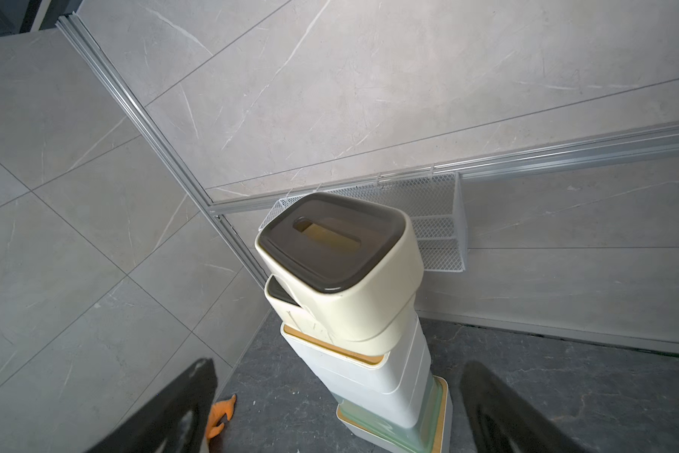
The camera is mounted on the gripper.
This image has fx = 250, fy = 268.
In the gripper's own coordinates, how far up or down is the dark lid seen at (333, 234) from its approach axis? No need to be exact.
down: 0.04 m
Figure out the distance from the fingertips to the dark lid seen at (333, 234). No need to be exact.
0.18 m
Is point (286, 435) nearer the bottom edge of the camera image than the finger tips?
yes
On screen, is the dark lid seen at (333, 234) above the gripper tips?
yes
